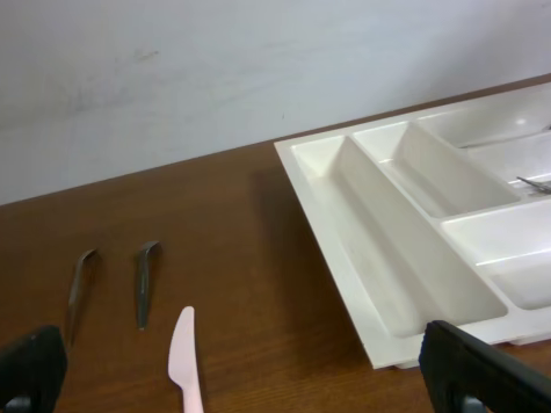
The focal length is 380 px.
**Question:** I need the approach-axis distance from the fingertips to the pale plastic knife. A rough figure will do. Say it as you would aloud.
**Answer:** fourteen centimetres

**Question:** Measure how far the pale plastic knife sits above or below the gripper's centerline in the wrist view. A rough figure will do. Say it as you would aloud.
**Answer:** down: sixteen centimetres

**Question:** Lateral shift needed to align the end effector with the pale plastic knife? A rough figure will do. Say it as you would aloud.
**Answer:** left: five centimetres

